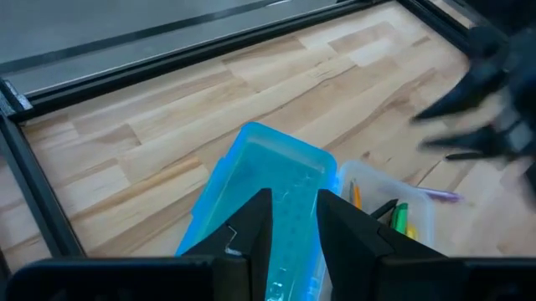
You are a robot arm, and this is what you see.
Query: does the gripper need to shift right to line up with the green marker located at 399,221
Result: Yes
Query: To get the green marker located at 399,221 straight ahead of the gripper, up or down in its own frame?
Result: down
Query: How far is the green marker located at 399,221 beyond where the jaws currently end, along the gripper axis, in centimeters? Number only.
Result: 19.8
